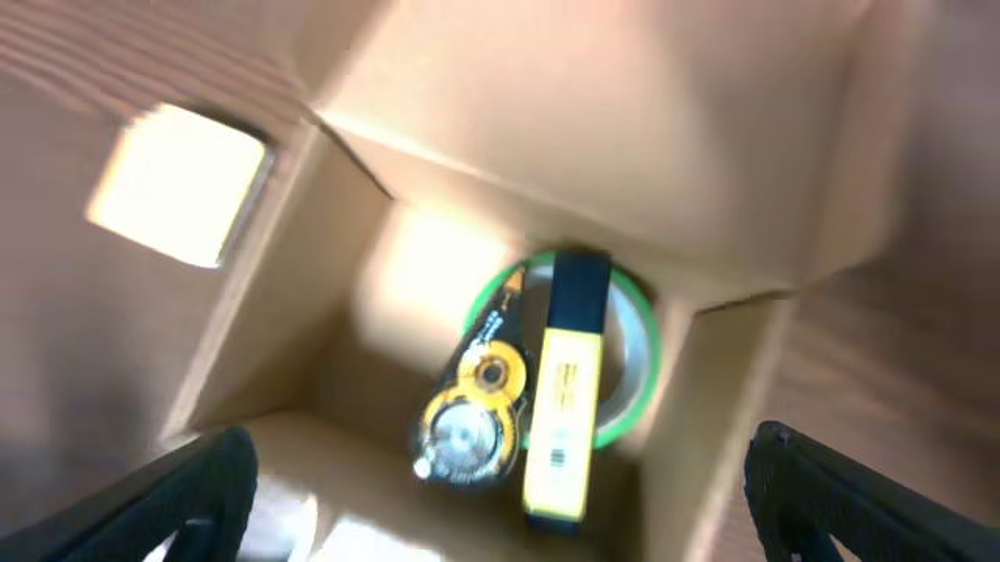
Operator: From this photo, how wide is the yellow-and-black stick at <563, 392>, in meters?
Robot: 0.026
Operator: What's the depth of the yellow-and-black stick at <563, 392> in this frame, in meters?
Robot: 0.214
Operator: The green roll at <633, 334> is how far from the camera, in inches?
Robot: 9.0
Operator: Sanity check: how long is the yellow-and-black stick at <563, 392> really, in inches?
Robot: 4.5
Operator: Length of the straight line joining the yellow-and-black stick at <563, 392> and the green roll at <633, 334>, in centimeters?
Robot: 4.3
